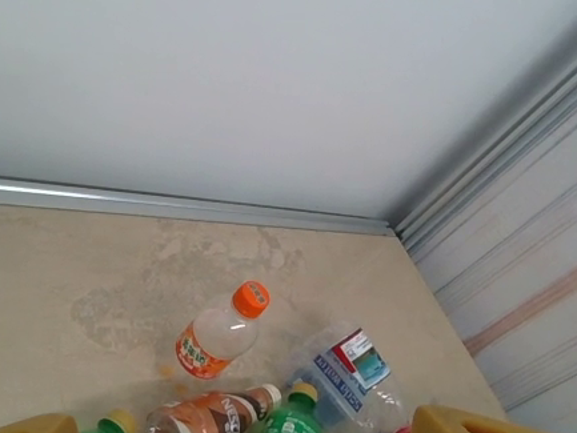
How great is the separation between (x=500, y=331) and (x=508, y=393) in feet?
0.35

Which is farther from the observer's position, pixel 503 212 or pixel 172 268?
pixel 503 212

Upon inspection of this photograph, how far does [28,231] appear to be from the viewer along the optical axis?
0.56m

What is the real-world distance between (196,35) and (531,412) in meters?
0.79

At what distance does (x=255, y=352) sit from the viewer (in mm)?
634

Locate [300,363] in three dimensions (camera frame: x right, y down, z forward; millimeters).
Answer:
(14, 174, 613)

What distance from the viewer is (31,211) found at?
22.85 inches

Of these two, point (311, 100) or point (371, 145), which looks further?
point (371, 145)

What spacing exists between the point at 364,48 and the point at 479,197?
0.40 m

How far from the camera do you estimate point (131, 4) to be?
56.1 centimetres

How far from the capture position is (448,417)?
0.280 feet

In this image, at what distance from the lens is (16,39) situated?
0.54m

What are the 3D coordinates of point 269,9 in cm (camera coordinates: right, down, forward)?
(-2.4, -24.8, 63.6)

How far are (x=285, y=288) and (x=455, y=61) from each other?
1.445 ft

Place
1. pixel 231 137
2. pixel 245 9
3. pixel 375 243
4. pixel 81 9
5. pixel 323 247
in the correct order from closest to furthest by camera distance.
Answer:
1. pixel 81 9
2. pixel 245 9
3. pixel 231 137
4. pixel 323 247
5. pixel 375 243

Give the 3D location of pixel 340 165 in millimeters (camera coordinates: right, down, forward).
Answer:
(90, -88, 937)

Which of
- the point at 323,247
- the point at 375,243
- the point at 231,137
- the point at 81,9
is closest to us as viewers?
the point at 81,9

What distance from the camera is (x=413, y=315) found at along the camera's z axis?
885 millimetres

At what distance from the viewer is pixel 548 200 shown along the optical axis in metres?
0.90

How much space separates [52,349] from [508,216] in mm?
778

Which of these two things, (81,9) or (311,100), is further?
(311,100)

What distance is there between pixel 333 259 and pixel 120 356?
16.76 inches

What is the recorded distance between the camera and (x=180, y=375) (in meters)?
0.55
